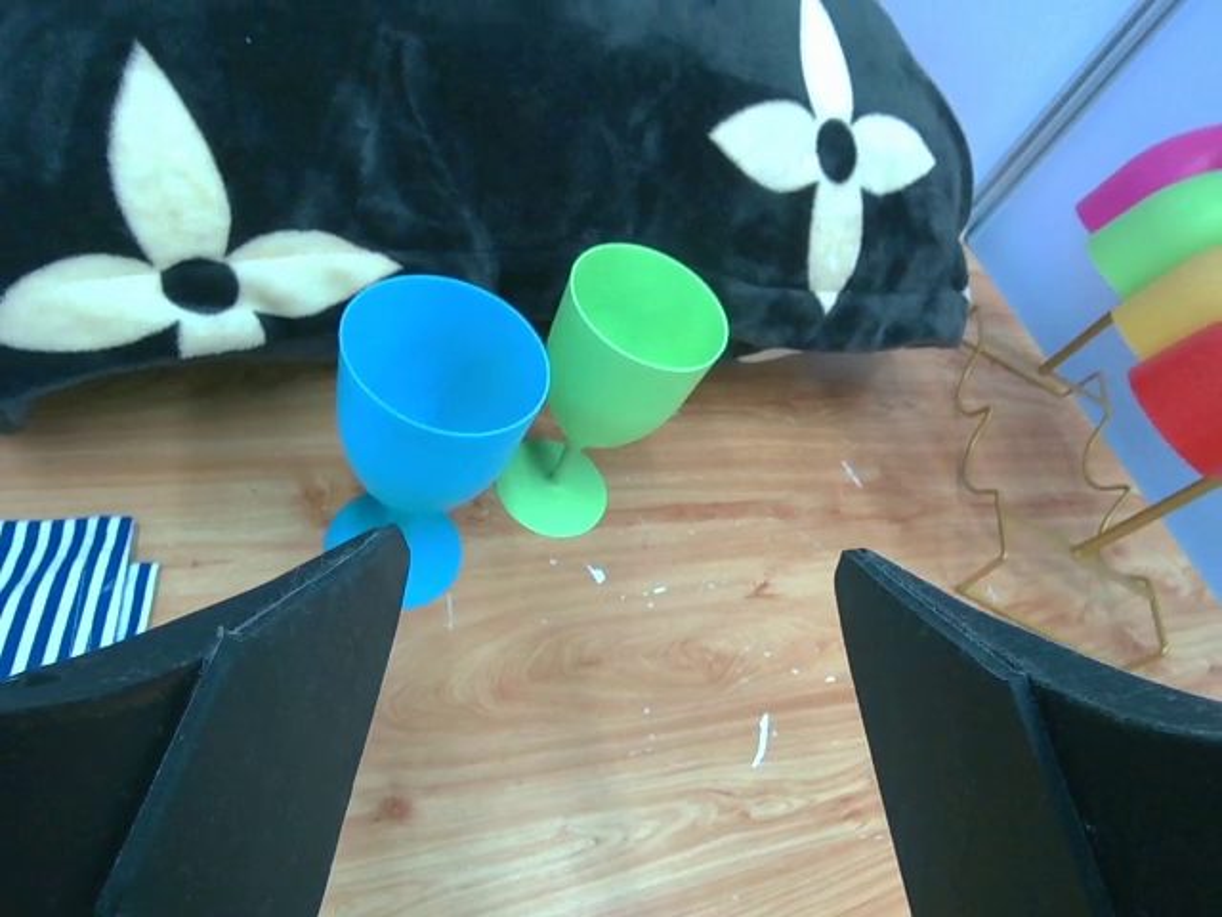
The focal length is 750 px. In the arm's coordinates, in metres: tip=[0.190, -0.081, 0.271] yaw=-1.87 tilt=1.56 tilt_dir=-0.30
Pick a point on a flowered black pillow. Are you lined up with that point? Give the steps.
Flowered black pillow: at (222, 163)
Where the gripper would land, going straight down: (418, 839)
Error right in the image ≈ -0.152 m
Error up in the image ≈ 0.217 m
Image right, in the arm's axes = (cos(yaw), sin(yaw)) = (cos(-1.87), sin(-1.87)) = (-0.295, -0.956)
Image up, in the arm's axes = (-sin(yaw), cos(yaw)) = (0.956, -0.295)
Move = error right × image right + error up × image up = -0.152 × (-0.295, -0.956) + 0.217 × (0.956, -0.295) = (0.252, 0.081) m
Target = tip + move = (0.190, -0.081) + (0.252, 0.081) = (0.442, 0.000) m
Distance to move = √(0.252² + 0.081²) = 0.265 m
Lined up (within 0.02 m)? 0.265 ≥ 0.02, so no
